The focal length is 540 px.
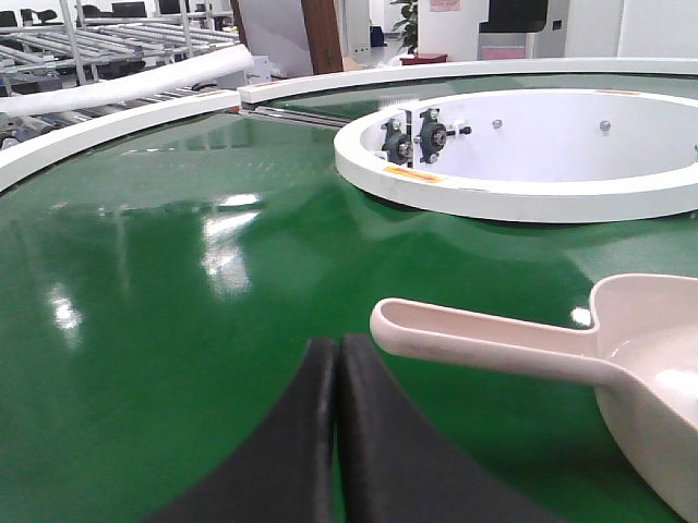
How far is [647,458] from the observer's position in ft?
0.839

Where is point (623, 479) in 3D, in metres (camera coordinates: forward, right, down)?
(0.272, 0.146, 0.123)

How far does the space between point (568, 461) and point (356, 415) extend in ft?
0.818

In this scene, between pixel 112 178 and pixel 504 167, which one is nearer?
pixel 112 178

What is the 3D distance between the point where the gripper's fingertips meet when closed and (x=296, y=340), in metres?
0.294

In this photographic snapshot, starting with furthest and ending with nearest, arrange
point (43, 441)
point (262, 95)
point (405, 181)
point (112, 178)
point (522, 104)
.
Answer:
point (262, 95) → point (522, 104) → point (112, 178) → point (405, 181) → point (43, 441)

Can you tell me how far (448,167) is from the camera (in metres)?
1.087

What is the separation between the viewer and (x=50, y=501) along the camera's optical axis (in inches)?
11.35

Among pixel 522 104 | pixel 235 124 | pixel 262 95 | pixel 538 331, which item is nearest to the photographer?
pixel 538 331

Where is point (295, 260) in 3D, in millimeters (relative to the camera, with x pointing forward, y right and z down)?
(532, -40, 23)

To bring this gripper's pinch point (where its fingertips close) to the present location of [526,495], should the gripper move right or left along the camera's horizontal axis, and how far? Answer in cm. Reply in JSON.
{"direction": "right", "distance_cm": 9.6}

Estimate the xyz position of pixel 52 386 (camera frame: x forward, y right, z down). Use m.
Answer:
(0.377, -0.196, 0.104)

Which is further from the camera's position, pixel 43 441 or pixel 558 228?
pixel 558 228

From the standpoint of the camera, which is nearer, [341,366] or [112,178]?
[341,366]

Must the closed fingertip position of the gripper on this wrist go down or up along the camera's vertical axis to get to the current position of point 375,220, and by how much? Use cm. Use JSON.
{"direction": "up", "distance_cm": 5.0}

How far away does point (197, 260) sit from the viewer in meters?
0.546

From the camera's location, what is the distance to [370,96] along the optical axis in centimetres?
139.7

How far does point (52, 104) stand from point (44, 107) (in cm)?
2.6

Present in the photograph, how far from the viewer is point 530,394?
33.3cm

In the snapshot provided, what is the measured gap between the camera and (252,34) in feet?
7.116

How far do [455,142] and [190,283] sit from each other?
720 mm

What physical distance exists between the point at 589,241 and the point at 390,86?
107.8 centimetres

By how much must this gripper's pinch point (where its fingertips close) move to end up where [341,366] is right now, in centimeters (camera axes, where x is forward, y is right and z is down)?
(-2.2, 0.1, -0.6)

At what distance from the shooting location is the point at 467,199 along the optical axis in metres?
0.582

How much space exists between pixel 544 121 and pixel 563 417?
0.870 meters

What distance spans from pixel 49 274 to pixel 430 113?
2.387 feet

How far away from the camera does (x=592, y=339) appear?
27.6 cm
